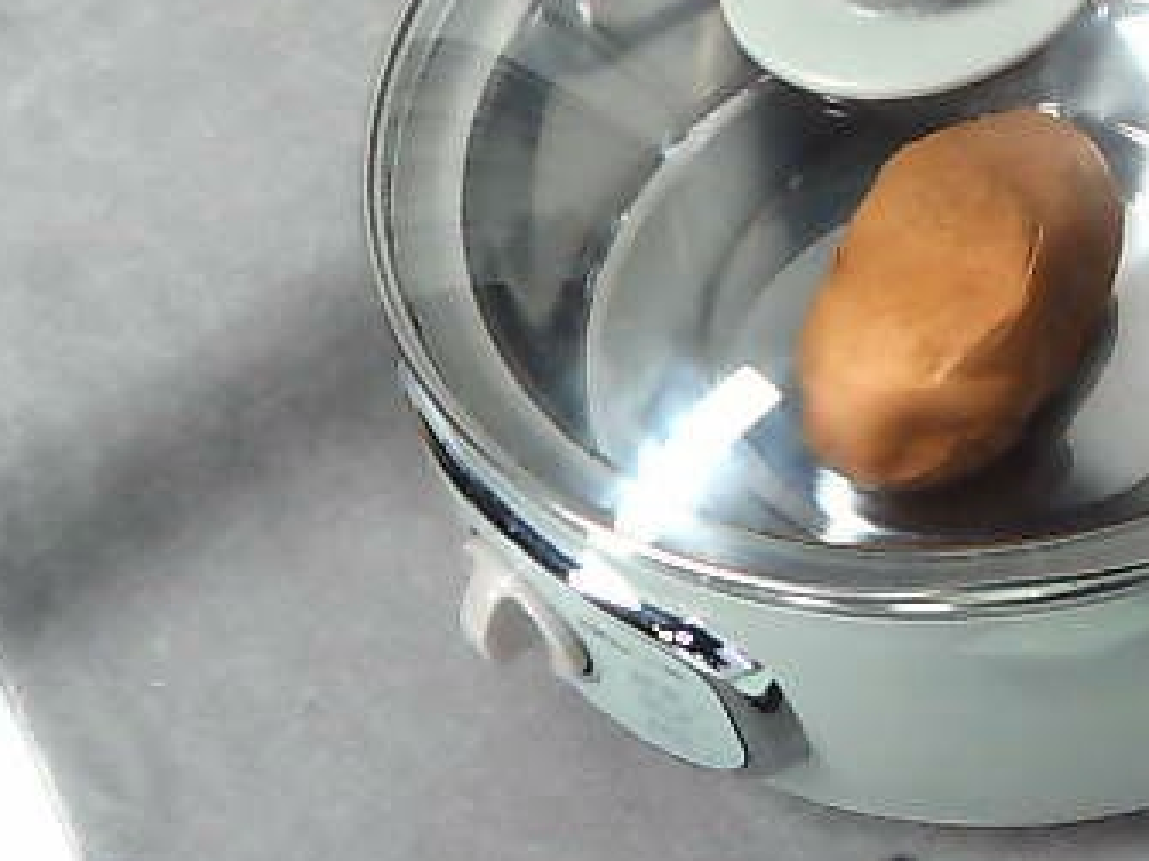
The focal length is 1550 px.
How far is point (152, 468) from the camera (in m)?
0.502
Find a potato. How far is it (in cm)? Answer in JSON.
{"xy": [958, 310], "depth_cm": 31.9}
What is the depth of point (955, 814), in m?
0.337
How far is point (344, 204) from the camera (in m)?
0.528
